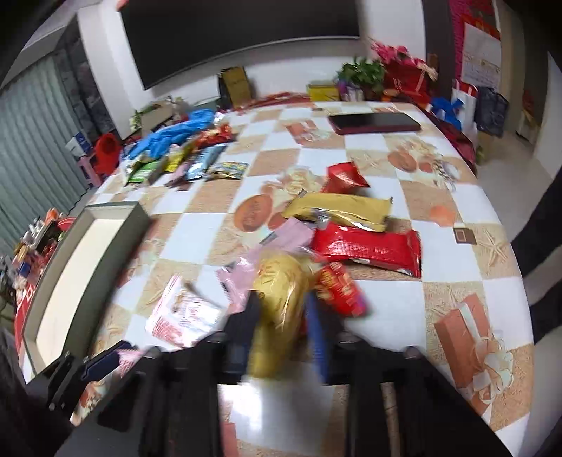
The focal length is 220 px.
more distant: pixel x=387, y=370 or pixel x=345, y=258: Pixel x=345, y=258.
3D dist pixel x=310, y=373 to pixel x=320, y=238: 92 millimeters.
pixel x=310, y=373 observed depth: 108 millimeters.
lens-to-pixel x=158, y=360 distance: 62 millimeters.
